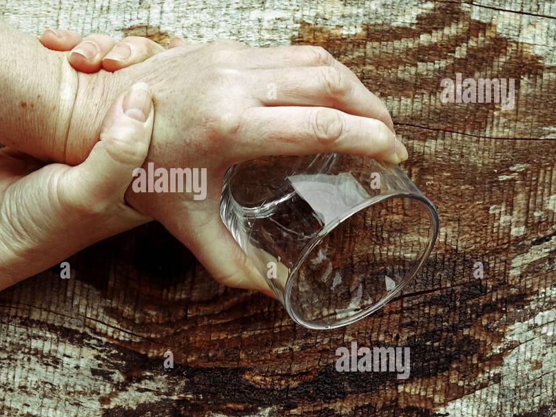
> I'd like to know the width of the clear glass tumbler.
The width across the clear glass tumbler works out to 7.6 cm.
